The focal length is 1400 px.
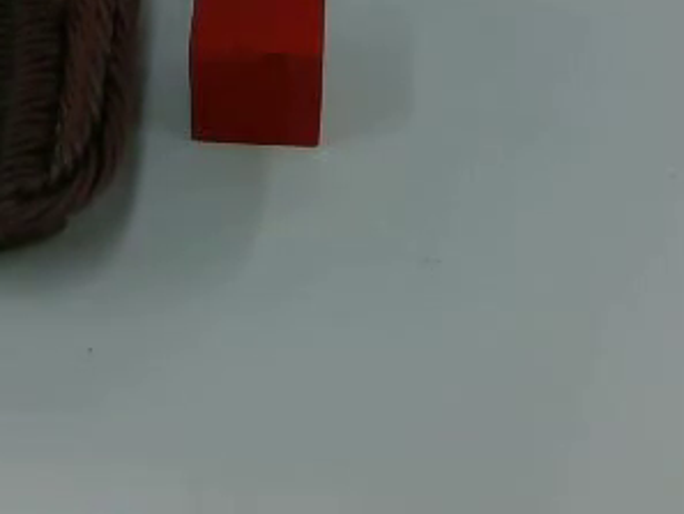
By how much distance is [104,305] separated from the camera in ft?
1.549

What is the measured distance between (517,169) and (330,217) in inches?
2.87

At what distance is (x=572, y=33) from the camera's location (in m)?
0.570

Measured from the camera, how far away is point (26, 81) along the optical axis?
0.521 m

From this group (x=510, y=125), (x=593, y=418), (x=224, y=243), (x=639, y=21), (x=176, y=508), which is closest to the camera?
(x=176, y=508)

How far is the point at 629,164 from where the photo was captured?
0.525 m

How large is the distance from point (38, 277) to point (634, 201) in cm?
21.3

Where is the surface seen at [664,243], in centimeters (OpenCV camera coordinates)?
(11.1, -0.5, 50.2)

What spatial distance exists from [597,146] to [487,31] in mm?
72

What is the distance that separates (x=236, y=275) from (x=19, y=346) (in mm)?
78

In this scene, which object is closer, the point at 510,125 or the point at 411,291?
the point at 411,291

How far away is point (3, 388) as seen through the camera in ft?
1.472

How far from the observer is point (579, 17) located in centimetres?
57.6

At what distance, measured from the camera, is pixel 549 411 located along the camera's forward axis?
0.454 meters

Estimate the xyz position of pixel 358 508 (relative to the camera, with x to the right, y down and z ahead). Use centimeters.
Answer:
(0.5, 7.6, 42.8)

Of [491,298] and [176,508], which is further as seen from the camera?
[491,298]

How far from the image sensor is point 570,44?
565 millimetres

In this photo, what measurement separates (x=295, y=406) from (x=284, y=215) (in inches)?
3.20

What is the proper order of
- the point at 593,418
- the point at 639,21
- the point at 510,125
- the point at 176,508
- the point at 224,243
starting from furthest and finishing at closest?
the point at 639,21, the point at 510,125, the point at 224,243, the point at 593,418, the point at 176,508

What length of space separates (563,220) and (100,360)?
0.562 feet

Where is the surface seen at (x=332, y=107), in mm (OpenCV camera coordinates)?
(-3, -57, 538)

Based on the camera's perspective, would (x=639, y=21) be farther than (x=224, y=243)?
Yes

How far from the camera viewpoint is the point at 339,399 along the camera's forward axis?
0.452 m
